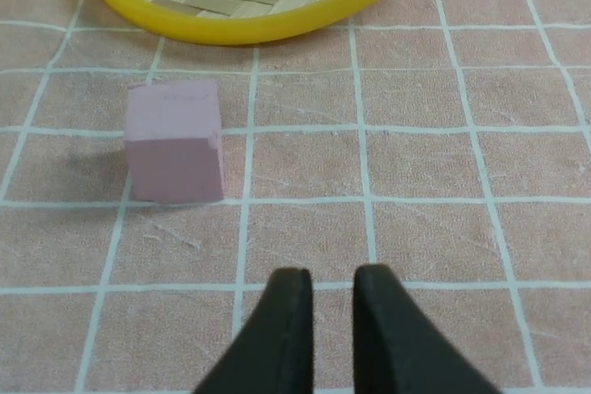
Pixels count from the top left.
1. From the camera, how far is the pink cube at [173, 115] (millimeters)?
It's roughly 270mm from the lens.
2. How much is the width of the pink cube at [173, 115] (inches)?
Looks like 1.4in.
